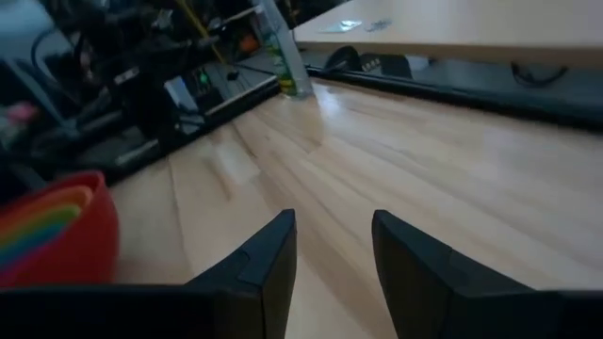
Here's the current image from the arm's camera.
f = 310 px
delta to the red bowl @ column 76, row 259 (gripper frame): 23 cm to the left, then 13 cm down, then 15 cm forward
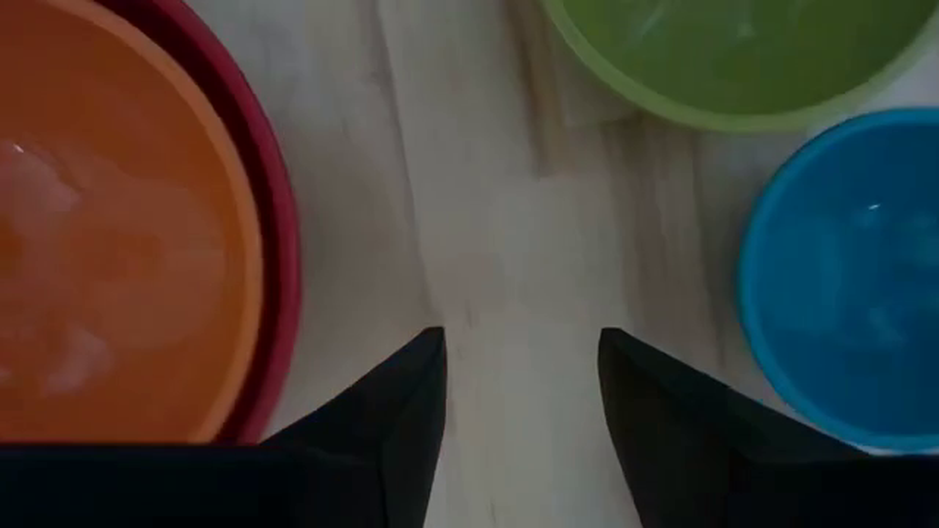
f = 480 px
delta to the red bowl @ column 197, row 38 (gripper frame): 11 cm to the left, then 7 cm up, then 10 cm forward
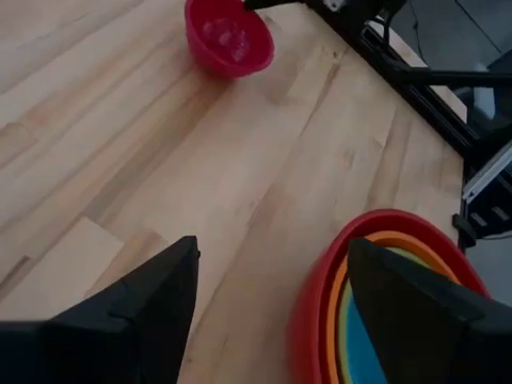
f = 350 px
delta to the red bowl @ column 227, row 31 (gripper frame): 4 cm to the left, then 10 cm up, then 38 cm forward
